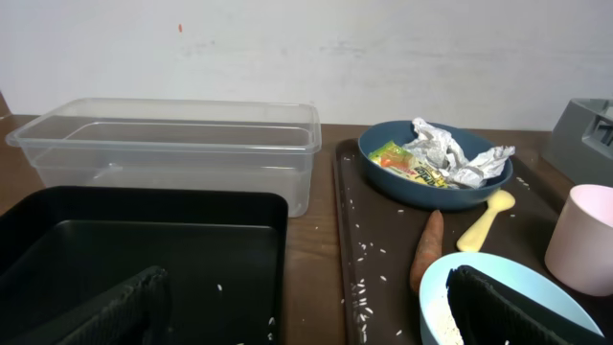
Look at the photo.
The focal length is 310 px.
From the tips of the fingers, how far forward along the approach axis is the large blue bowl at <422, 195>? Answer in a sentence.
Answer:
The fingertips would draw level with the large blue bowl at <422, 195> after a forward move of 24.6 centimetres.
Moving forward 21 centimetres along where it's aimed, does the hand stay short of the white bowl at <511, 273>? (yes/no)
Answer:
No
If the gripper were to line up with the large blue bowl at <422, 195>, would it shift left or right? Answer in a sentence.
Answer:
To reach the large blue bowl at <422, 195>, the hand has to go right.
Quick check: fingertips to the cup at <579, 249>, along the approach axis, how far? Answer in a sentence.
Answer:
For the fingertips to be even with the cup at <579, 249>, the arm must advance 14.6 centimetres.
Identify whether the white bowl at <511, 273> is left or right of the gripper in the image. Answer in a sentence.
Answer:
To reach the white bowl at <511, 273>, the hand has to go right.
